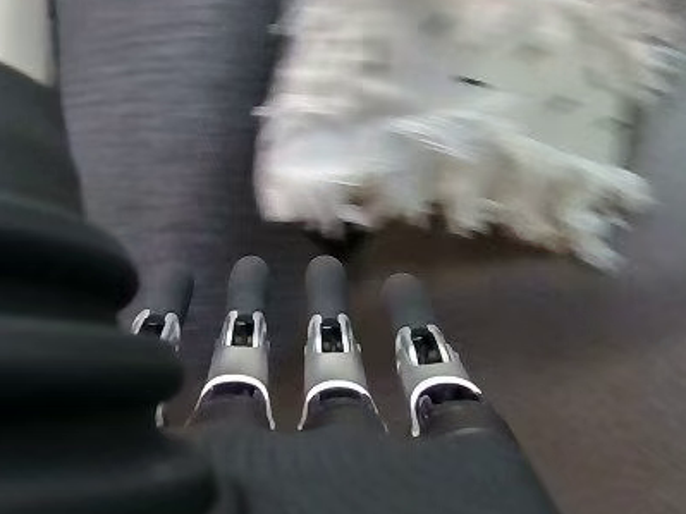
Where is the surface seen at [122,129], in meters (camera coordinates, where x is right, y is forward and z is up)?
(-0.196, 0.444, 0.112)

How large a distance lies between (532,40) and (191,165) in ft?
0.906

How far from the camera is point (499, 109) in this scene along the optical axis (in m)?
0.404

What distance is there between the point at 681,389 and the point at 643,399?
34mm

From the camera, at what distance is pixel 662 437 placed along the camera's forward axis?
0.600 metres

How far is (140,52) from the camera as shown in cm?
43.6

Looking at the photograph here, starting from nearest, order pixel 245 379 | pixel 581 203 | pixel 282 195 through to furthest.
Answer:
pixel 245 379, pixel 282 195, pixel 581 203

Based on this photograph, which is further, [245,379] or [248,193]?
[248,193]

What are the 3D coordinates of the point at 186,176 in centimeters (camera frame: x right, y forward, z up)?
(-12.6, 41.2, 6.4)

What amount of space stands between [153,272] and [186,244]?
3.8 centimetres

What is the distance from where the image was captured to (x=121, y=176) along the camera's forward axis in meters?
0.445

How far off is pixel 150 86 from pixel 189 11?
0.239 ft

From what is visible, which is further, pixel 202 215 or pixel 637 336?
pixel 637 336

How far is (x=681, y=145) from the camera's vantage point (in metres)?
0.576

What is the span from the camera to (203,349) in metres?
0.430

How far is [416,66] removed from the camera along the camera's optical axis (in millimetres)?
379

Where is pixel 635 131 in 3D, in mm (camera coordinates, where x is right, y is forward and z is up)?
(298, 595, 134)

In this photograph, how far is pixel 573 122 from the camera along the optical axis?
0.465m

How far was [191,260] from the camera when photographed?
16.39 inches

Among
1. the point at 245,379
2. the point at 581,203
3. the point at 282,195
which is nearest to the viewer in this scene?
the point at 245,379

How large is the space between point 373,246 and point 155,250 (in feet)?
1.311
